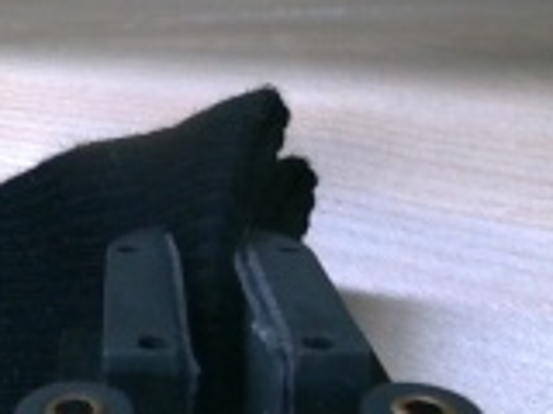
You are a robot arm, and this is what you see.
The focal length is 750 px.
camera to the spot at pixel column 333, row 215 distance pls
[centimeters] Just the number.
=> 15.1
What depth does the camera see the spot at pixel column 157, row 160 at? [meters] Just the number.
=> 0.118
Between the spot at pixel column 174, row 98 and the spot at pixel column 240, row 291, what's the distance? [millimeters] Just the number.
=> 98
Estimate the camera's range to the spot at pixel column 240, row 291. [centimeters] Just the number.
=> 9.4
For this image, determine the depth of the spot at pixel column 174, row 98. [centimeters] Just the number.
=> 18.2
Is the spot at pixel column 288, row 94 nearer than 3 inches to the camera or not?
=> No
